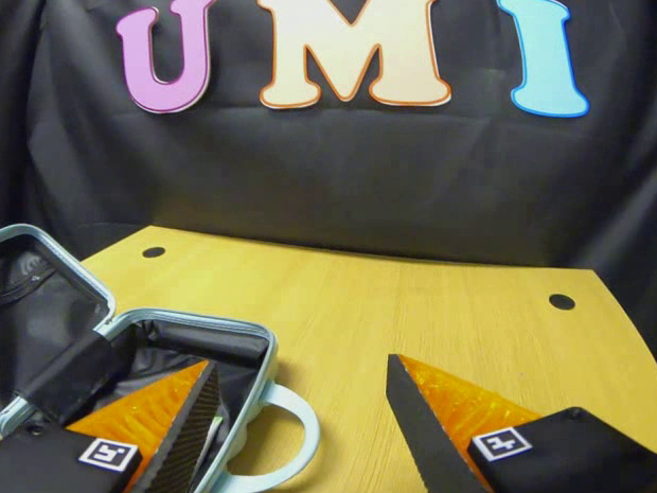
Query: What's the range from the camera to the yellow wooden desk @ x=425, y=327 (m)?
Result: It's 0.498 metres away.
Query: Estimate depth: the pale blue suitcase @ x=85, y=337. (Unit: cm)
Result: Depth: 32.1 centimetres.
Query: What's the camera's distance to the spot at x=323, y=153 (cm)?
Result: Depth: 61.1 centimetres.
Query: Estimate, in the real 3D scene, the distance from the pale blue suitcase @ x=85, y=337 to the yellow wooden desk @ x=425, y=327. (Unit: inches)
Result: About 18.7 inches.
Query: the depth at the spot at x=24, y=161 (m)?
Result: Approximately 0.600 metres.
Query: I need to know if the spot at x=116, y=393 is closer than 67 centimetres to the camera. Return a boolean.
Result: true
